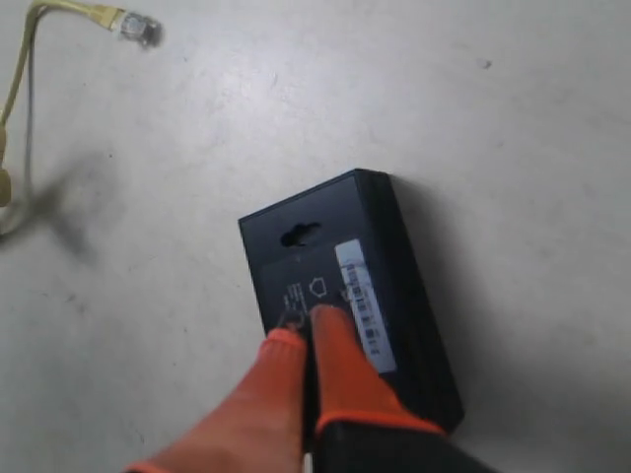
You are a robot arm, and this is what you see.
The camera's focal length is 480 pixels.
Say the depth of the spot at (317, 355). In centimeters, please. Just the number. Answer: 9.3
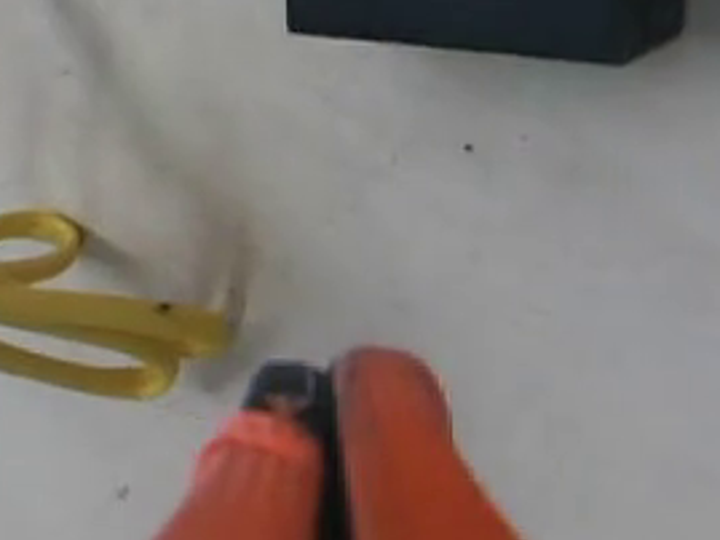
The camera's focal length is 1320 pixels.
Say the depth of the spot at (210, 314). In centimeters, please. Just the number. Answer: 24.0
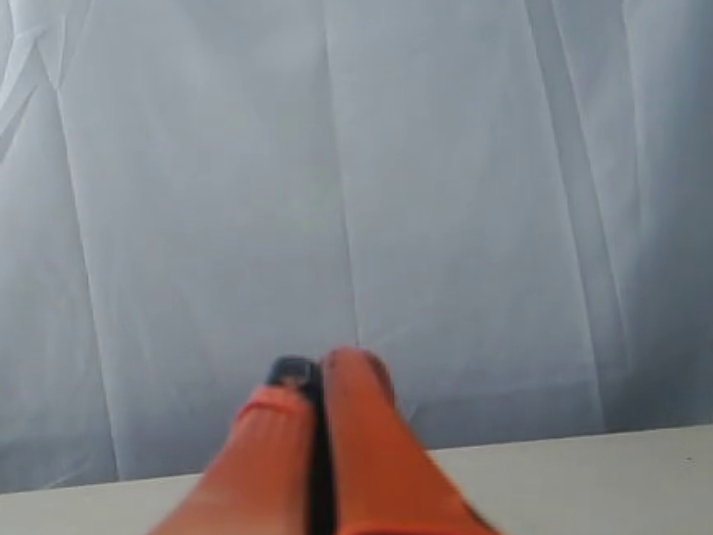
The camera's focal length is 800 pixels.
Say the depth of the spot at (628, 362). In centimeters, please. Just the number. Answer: 78.3
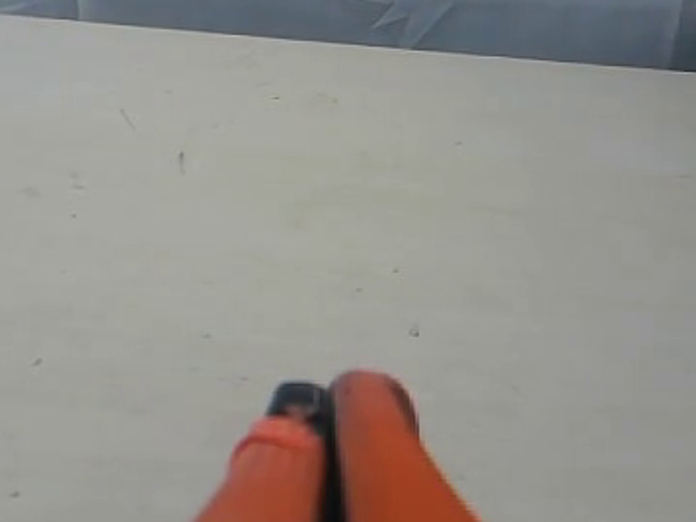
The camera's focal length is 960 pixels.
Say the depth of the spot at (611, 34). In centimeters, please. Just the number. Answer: 73.6
